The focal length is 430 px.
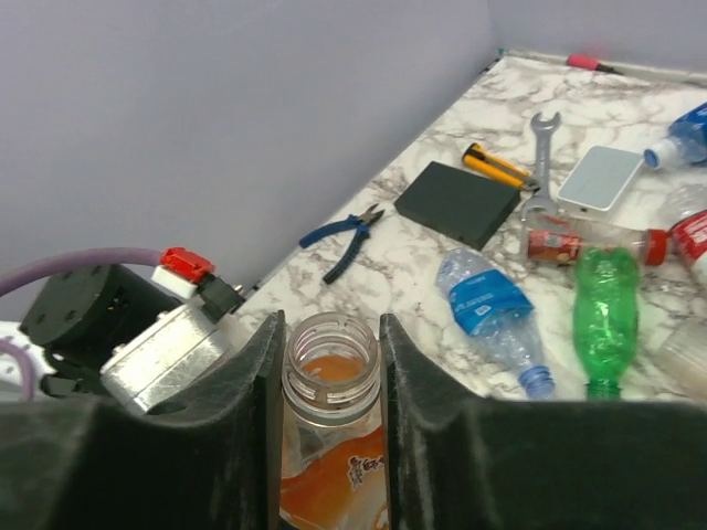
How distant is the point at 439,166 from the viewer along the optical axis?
67.8cm

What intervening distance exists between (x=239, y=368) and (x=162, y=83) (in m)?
0.56

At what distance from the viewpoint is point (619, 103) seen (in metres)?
0.64

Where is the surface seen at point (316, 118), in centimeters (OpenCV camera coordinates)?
(-6.5, -24.1, 69.7)

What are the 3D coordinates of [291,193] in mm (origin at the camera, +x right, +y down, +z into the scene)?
(-112, -126, 735)

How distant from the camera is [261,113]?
640 millimetres

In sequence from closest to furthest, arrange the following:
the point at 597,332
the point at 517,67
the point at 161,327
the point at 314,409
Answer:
the point at 314,409, the point at 161,327, the point at 597,332, the point at 517,67

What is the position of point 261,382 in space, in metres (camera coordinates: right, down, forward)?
(-0.021, 0.025, 0.094)

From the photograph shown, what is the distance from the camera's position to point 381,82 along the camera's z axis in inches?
29.14

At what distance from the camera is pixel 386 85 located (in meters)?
0.75

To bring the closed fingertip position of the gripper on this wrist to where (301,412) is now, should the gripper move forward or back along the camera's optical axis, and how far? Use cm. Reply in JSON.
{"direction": "back", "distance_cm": 2.6}

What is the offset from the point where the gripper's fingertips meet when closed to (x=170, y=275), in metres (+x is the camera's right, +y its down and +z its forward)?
(-0.068, -0.017, 0.021)

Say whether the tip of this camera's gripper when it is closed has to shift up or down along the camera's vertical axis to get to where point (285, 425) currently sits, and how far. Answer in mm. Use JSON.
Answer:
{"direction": "down", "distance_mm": 26}

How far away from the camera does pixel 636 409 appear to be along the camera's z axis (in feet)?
0.11

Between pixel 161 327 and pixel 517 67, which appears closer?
pixel 161 327

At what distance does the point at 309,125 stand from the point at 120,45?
0.28 m

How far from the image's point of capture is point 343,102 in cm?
71.3

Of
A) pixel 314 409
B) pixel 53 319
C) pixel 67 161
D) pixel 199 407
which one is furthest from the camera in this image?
pixel 67 161

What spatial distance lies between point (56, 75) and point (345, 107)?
40.1 centimetres

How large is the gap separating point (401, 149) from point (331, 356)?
0.74 metres

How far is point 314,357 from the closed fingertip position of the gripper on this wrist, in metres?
0.02

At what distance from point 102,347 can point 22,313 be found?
0.47 metres

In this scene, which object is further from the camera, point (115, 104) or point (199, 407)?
point (115, 104)

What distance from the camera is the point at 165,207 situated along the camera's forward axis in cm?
62.0

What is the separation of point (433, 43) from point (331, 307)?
0.51 m

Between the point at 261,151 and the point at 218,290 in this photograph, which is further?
the point at 261,151

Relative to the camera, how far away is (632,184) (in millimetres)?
545
